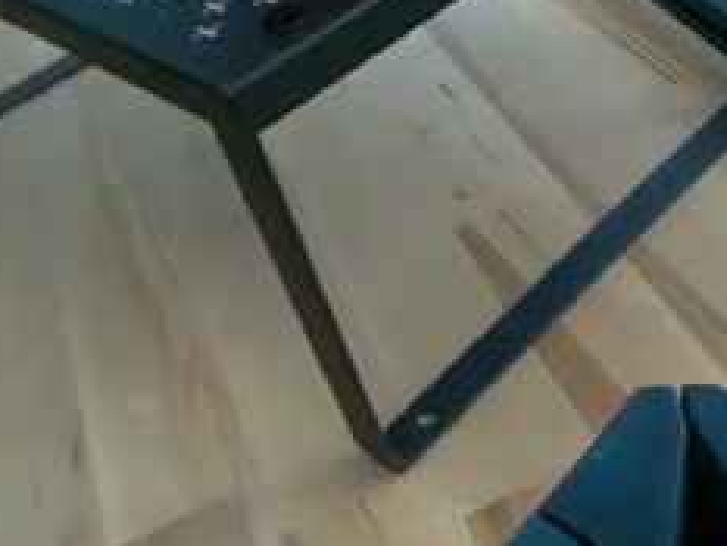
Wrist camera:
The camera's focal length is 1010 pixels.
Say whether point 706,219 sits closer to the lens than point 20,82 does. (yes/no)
Yes
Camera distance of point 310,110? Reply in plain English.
As far as I can tell, point 310,110 is 450 millimeters from the camera.
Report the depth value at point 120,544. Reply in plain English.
Measured from the camera, point 120,544 is 309 millimeters away.
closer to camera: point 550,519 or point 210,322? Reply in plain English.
Of the two, point 550,519 and point 210,322, the one nearest the camera is point 550,519.
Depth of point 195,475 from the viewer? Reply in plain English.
From the viewpoint of this photo, point 195,475 is 320 millimeters away.
